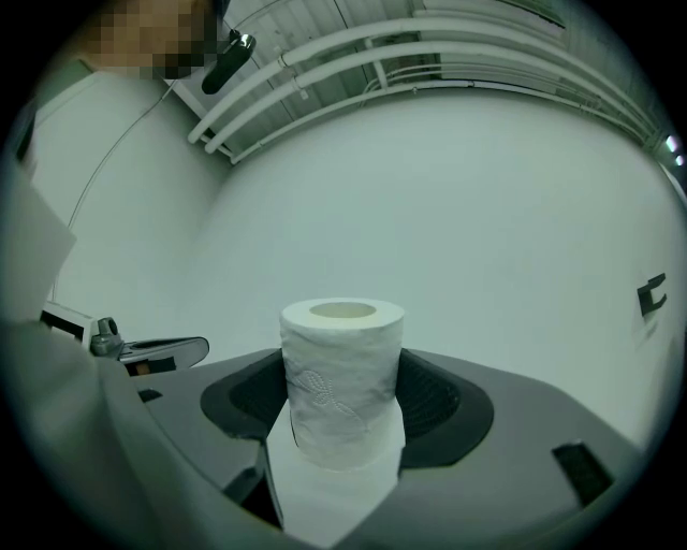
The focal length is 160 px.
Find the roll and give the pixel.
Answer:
(342, 378)

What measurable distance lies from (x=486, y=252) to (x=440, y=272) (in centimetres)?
13.3

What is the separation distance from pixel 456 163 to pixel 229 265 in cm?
99.1

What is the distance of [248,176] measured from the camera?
0.96 m

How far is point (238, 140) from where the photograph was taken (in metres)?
1.05

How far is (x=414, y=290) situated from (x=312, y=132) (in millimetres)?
1193

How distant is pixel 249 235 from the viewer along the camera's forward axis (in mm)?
655

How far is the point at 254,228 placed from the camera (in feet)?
2.17

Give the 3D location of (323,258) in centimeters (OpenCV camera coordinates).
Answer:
(-6.3, -3.9, 47.1)

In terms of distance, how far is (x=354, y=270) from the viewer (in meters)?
0.42

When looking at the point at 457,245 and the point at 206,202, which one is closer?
the point at 457,245

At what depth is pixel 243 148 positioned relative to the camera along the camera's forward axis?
3.640ft

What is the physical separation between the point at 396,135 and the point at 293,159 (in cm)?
58.2

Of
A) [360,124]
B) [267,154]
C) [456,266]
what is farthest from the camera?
[267,154]

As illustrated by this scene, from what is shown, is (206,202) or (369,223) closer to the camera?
(369,223)

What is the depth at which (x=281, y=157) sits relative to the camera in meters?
0.89

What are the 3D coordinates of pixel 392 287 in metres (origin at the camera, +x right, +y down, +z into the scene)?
(0.111, 0.037, 0.372)

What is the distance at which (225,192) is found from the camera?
3.331ft
